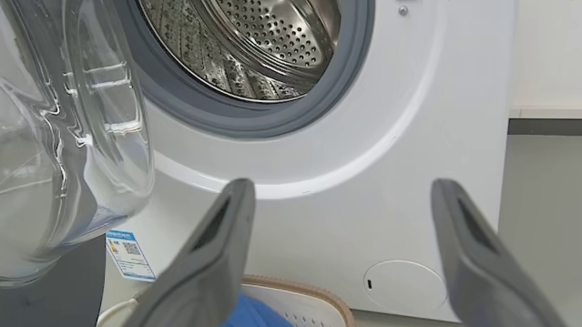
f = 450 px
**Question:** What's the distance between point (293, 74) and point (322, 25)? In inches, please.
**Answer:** Approx. 4.8in

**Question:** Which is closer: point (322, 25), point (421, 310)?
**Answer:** Point (421, 310)

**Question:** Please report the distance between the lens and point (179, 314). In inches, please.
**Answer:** Approx. 3.0in

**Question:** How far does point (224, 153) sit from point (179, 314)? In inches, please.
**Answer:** Approx. 20.7in

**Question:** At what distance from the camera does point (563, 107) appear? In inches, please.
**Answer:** Approx. 38.1in

